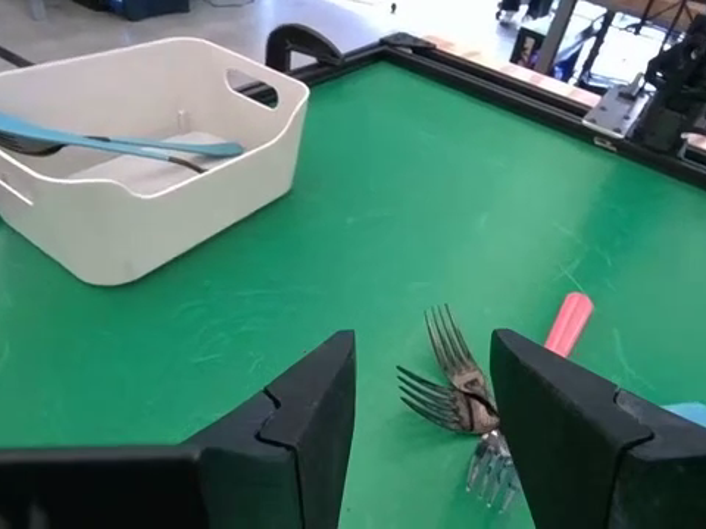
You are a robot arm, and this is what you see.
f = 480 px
Q: Robot, how far are your fingertips from the white bin at [113, 212]?
A) 0.310 metres
B) 0.150 metres
C) 0.216 metres
A: C
Q: Need the left-right offset of the pink handle wrt the fingertips.
A) right 0.121 metres
B) left 0.121 metres
A: A
Q: The pink handle: how far in front of the fingers, along the direction the hand points?
A) 0.199 metres
B) 0.120 metres
A: A
